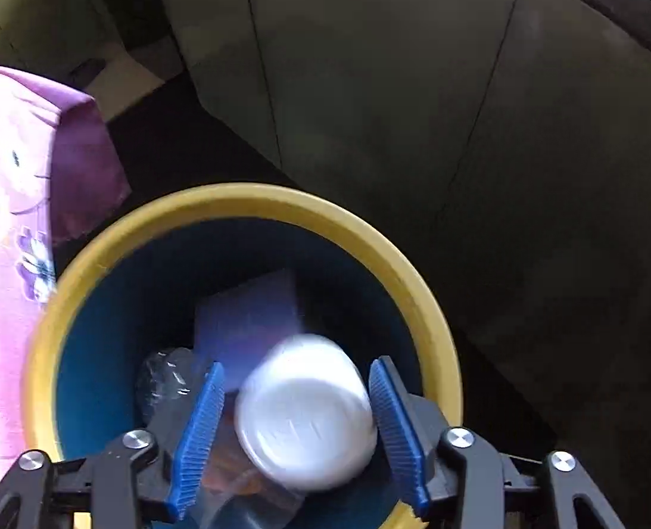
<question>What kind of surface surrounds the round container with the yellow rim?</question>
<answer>A dark grey, tiled-looking floor</answer>
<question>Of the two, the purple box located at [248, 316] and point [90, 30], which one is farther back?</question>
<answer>point [90, 30]</answer>
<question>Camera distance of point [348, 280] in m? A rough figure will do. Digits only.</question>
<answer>0.21</answer>
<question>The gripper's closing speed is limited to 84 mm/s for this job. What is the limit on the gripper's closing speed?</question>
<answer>84 mm/s</answer>
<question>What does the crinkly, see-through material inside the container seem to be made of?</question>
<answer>Clear plastic</answer>
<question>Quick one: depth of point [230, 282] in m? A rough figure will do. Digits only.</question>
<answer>0.25</answer>
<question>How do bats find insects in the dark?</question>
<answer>Many bats make high-pitched calls and listen for the echoes that bounce off insects.</answer>
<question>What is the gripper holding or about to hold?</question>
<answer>Its jaws are on either side of a smooth, rounded white object.</answer>
